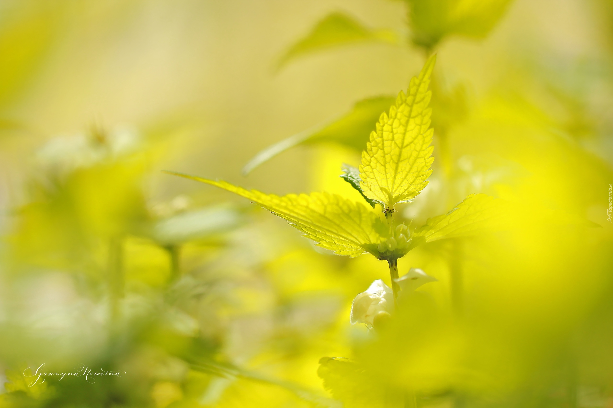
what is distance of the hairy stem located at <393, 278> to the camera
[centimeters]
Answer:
12.9 centimeters or so.
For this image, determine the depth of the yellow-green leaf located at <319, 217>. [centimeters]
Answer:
Its depth is about 12.6 centimeters.
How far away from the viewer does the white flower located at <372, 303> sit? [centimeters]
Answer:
13.3 centimeters or so.
